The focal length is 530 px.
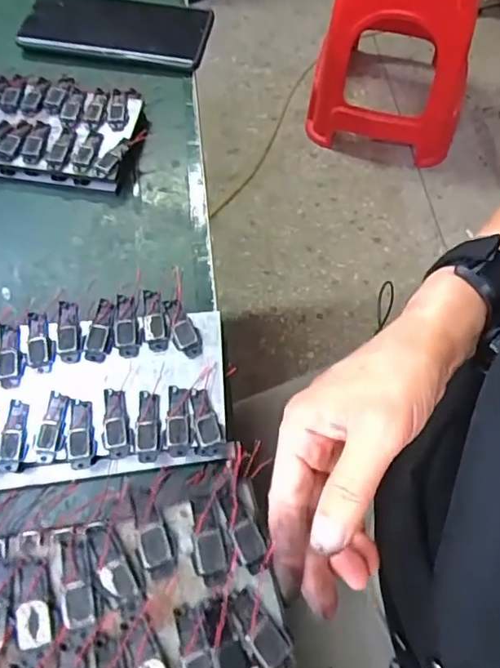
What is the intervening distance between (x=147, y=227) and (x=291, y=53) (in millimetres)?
1154

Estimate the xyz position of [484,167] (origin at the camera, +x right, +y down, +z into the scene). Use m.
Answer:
(0.571, -0.404, 1.232)

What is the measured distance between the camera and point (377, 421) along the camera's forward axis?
0.245m

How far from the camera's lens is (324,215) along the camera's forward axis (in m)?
1.215

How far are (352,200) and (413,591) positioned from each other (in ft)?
3.243

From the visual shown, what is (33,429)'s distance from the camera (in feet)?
1.081

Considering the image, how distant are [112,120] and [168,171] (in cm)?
5.9

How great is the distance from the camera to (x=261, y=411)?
49.9 cm

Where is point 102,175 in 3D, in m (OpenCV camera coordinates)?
(-0.109, -0.118, 0.396)

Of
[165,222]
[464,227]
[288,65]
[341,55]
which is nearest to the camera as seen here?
[165,222]

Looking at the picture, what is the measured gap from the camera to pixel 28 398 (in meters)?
0.334

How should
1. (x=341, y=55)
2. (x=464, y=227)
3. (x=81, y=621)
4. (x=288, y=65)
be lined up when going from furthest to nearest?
(x=288, y=65) > (x=464, y=227) > (x=341, y=55) > (x=81, y=621)

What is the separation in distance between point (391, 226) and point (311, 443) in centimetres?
98.1

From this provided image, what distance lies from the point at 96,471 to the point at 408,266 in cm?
95.3

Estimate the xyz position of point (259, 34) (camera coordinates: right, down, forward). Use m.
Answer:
(0.024, -0.775, 1.319)

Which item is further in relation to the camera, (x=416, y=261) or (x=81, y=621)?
(x=416, y=261)

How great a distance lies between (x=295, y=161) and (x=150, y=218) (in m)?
0.925

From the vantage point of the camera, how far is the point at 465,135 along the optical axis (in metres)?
1.234

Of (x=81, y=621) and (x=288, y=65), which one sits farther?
(x=288, y=65)

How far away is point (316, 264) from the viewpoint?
117.5 cm

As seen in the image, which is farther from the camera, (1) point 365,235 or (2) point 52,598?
(1) point 365,235

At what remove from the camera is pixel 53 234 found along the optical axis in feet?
1.316

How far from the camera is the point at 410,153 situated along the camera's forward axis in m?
1.251
